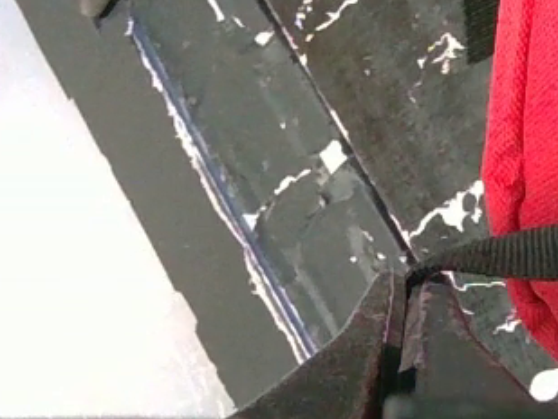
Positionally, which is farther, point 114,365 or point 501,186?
point 114,365

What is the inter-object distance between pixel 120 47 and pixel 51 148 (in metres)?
0.08

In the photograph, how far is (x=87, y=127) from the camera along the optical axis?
0.39 metres

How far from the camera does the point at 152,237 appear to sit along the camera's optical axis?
0.37 meters

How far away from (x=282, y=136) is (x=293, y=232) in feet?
0.12

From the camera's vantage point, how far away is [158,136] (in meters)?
0.35

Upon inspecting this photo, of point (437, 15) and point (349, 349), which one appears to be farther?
point (437, 15)

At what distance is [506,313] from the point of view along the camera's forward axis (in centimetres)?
24.7

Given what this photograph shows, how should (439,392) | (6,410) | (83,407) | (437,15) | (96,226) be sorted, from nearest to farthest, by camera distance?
(439,392)
(437,15)
(96,226)
(83,407)
(6,410)

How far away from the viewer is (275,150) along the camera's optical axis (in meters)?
0.31

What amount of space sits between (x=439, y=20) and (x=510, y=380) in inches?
6.98

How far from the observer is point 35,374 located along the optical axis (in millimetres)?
465

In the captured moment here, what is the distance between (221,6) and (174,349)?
155 millimetres

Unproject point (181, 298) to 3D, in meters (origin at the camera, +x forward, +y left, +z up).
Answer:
(0.362, 0.040, -0.039)

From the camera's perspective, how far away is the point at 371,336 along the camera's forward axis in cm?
10.5

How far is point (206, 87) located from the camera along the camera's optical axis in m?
0.33

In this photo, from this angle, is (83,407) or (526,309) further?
(83,407)

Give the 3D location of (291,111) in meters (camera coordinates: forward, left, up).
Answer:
(0.298, -0.006, 0.037)

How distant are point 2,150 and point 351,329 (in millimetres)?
371

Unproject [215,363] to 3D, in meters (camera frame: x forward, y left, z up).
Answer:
(0.354, 0.025, -0.067)

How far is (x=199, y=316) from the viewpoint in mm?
356

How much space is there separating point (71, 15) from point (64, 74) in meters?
0.03

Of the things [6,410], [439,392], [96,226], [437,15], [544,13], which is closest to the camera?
[439,392]
